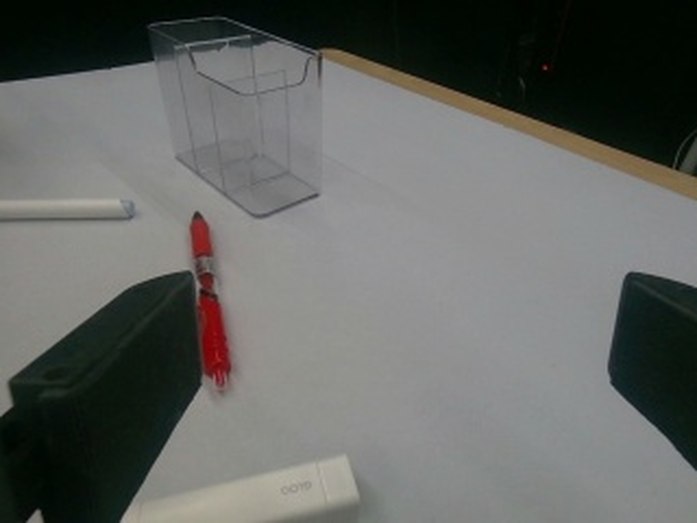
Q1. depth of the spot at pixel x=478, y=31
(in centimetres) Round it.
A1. 158 centimetres

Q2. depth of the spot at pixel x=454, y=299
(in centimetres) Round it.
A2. 27 centimetres

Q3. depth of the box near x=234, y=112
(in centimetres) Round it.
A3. 29 centimetres

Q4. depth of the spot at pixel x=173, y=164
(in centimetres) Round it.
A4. 39 centimetres

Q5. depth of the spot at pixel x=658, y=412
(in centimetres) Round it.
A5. 7 centimetres

